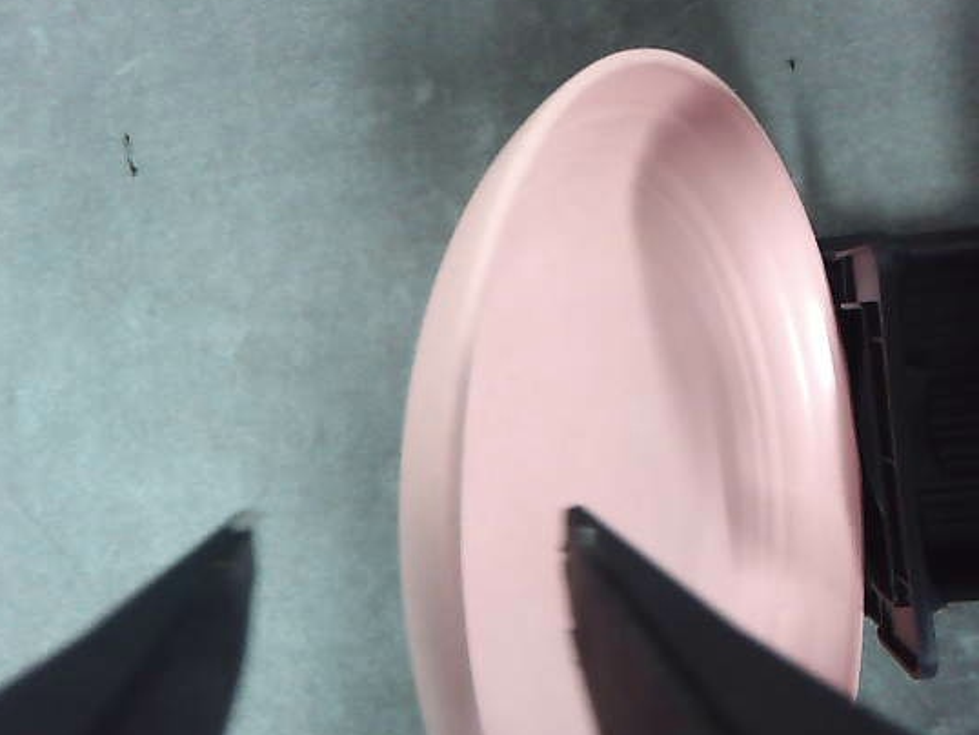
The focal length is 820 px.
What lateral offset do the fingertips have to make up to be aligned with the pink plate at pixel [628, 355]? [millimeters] 57 millimeters right
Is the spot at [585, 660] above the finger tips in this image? no
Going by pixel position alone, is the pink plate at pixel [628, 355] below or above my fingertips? above
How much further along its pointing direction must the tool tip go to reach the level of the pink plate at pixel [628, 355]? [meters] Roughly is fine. about 0.10 meters
